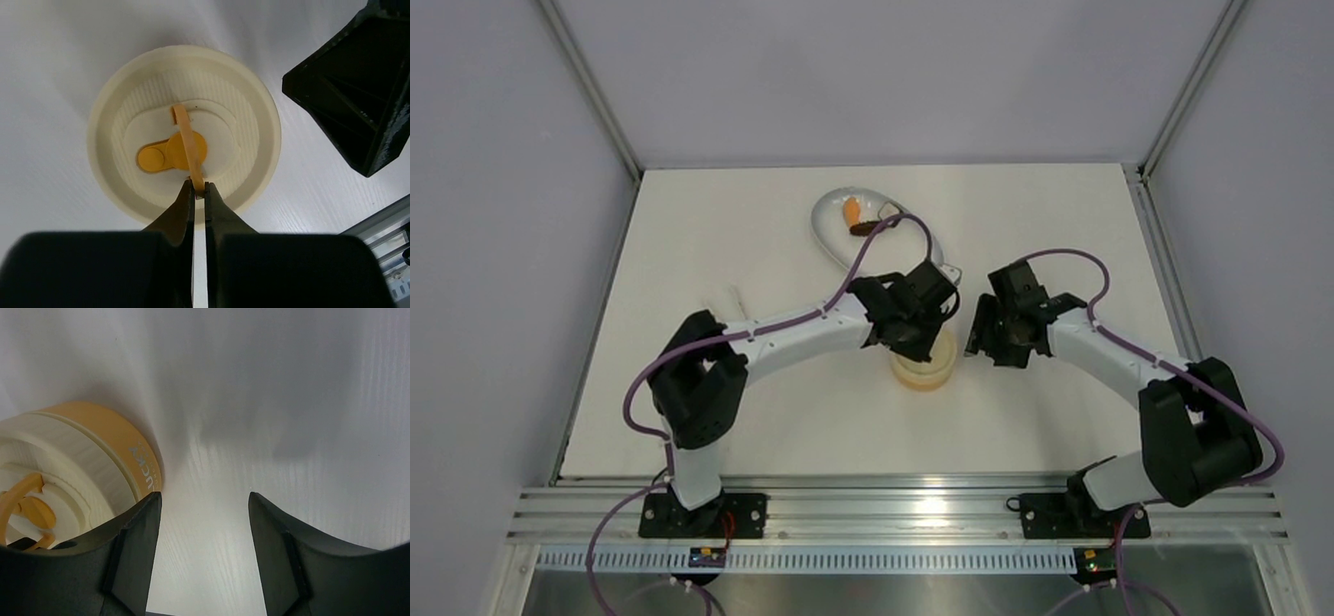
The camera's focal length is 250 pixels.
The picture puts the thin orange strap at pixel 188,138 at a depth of 131 mm.
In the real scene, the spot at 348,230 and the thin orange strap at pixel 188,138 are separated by 240 mm, point to point.
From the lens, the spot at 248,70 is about 135 mm away.
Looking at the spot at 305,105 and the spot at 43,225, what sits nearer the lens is the spot at 305,105.
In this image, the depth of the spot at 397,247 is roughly 294 mm.
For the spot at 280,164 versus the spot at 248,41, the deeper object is the spot at 280,164.
